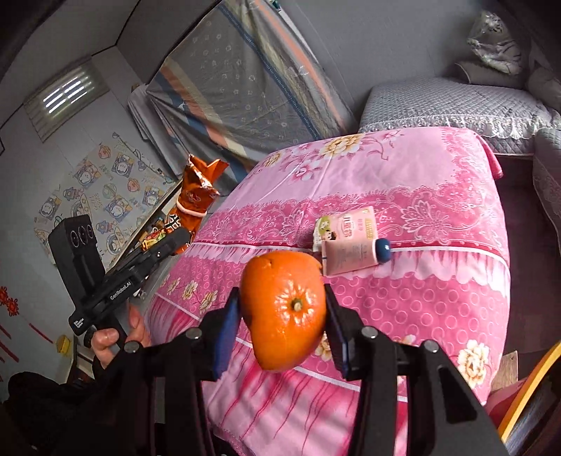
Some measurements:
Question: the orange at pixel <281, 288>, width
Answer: 4.0 cm wide.

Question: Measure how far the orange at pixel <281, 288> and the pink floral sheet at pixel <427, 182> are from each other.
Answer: Looks like 33.6 cm.

